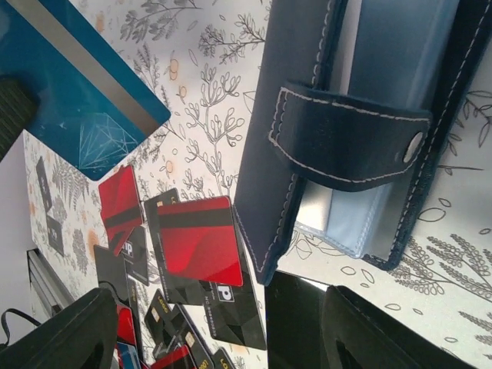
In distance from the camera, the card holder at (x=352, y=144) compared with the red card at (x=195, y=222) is closer.
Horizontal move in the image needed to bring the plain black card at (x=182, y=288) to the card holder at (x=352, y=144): right.
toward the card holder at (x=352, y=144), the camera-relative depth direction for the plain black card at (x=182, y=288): closer
